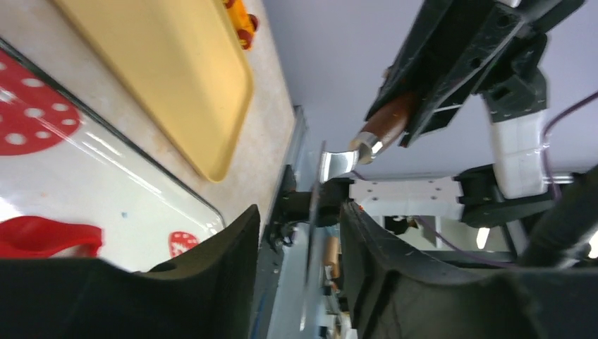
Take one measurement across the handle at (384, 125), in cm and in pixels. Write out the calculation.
Actual size ≈ 2.4 cm
Opposite edges: (373, 114), (397, 138)
Size in pixels = √((397 − 373)² + (138 − 114)²) = 34 px
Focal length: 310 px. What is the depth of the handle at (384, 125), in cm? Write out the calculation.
Distance from the camera = focal length × actual size / size in pixels = 310 × 2.4 / 34 = 21.9 cm
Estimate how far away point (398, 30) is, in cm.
65.6
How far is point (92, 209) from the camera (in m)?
0.229
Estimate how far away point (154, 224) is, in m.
0.290
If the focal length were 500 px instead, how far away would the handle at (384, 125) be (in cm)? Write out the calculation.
Distance from the camera = focal length × actual size / size in pixels = 500 × 2.4 / 34 = 35.3 cm
